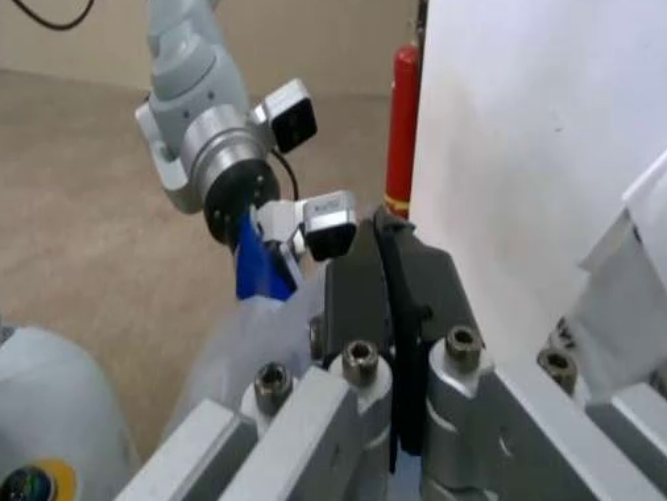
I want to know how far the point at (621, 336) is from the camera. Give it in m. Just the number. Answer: 0.459
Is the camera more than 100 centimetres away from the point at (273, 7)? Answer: yes
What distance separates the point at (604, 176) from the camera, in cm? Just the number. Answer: 52.8
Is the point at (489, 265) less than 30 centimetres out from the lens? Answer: no
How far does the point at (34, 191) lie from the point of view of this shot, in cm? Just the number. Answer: 147.6
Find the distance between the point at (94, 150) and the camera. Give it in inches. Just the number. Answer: 68.8
